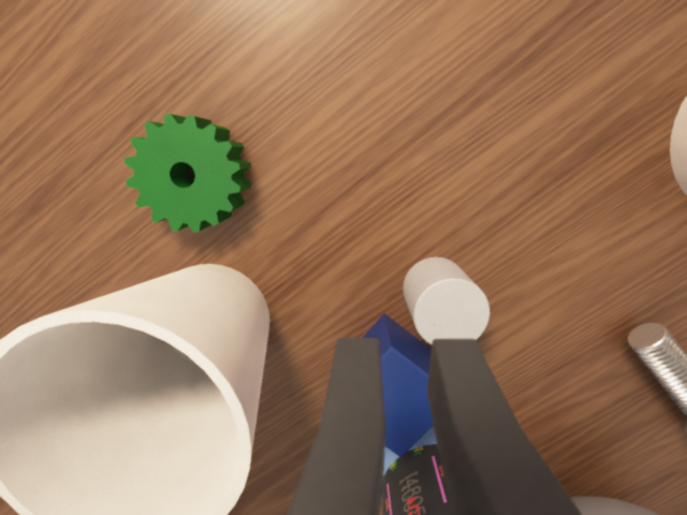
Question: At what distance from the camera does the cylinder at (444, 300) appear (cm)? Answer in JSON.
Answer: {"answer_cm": 15}

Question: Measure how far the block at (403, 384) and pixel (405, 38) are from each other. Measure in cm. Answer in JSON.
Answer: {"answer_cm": 14}

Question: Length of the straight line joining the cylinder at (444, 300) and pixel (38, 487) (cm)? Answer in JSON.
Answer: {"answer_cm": 14}

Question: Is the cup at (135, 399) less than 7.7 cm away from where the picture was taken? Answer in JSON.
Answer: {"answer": false}

